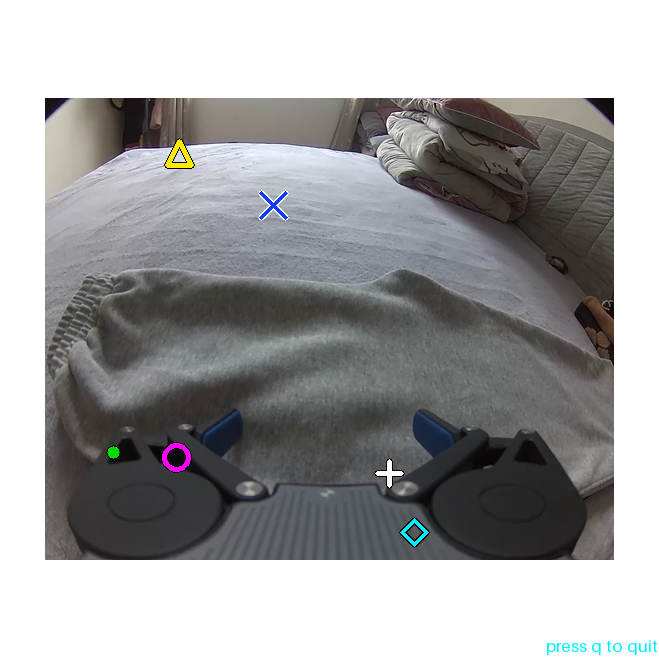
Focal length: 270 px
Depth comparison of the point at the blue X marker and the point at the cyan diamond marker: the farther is the point at the blue X marker.
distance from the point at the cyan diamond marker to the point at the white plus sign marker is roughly 11.4 centimetres
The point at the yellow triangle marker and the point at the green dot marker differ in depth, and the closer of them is the point at the green dot marker.
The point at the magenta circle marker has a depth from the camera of 8.0 centimetres.
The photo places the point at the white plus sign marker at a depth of 15.0 centimetres.
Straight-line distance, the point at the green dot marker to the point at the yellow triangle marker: 128.8 centimetres.
